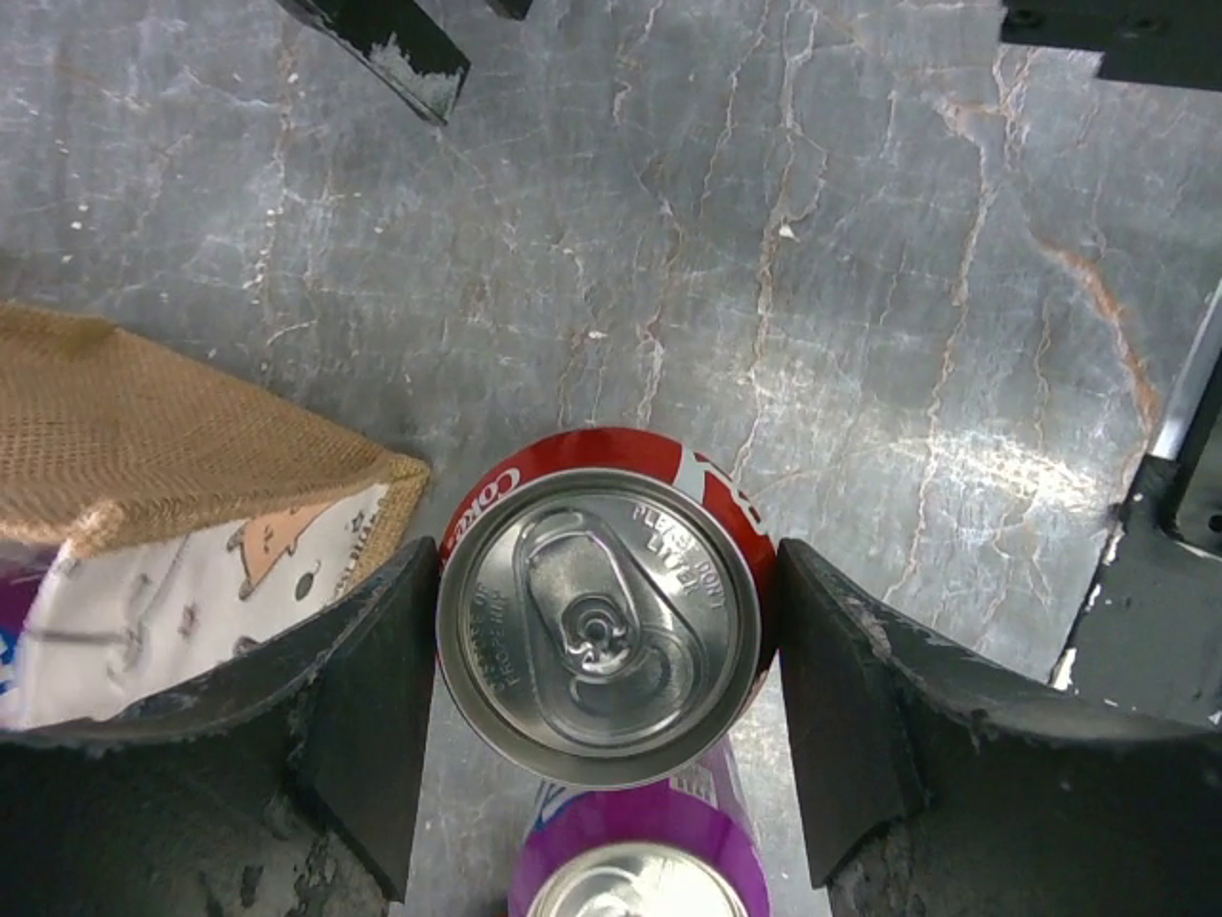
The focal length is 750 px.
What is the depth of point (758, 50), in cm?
27.2
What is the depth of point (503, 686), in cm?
13.0
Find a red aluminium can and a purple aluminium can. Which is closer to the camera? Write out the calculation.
Red aluminium can: pixel (608, 616), depth ~ 12.8 cm
Purple aluminium can: pixel (663, 849), depth ~ 16.9 cm
Compare the depths: 12.8 < 16.9
Answer: red aluminium can
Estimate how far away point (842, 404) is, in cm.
27.4
